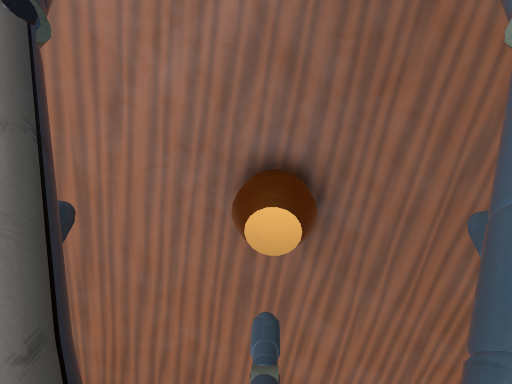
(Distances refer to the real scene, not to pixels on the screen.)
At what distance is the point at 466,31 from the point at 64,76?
1.115ft

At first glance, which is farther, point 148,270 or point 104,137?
point 148,270

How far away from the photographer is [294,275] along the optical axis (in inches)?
17.81

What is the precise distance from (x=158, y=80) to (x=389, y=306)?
0.340 meters

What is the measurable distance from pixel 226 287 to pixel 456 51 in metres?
0.323

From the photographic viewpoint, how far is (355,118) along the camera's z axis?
0.368m

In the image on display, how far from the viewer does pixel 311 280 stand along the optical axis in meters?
0.454

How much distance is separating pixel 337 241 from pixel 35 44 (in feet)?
1.274

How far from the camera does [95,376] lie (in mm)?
554

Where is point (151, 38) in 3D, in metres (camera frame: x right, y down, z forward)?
(-0.088, -0.129, 0.349)

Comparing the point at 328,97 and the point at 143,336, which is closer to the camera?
the point at 328,97

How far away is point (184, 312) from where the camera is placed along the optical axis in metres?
0.489

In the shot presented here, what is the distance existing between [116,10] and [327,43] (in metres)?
0.175

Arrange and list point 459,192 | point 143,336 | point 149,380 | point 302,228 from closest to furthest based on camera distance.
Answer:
point 302,228 → point 459,192 → point 143,336 → point 149,380

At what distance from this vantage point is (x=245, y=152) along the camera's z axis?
1.280ft

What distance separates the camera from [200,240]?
1.444 feet

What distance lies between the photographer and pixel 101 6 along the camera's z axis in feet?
1.115

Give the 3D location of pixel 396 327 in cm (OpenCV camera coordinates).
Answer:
(16.1, 15.5, 47.6)

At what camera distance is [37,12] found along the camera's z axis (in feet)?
0.233

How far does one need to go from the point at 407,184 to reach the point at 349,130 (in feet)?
0.259

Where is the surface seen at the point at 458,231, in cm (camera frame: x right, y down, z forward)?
(20.1, 3.9, 41.3)

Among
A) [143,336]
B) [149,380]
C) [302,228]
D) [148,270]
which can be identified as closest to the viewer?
[302,228]

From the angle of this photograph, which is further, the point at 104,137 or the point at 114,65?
the point at 104,137
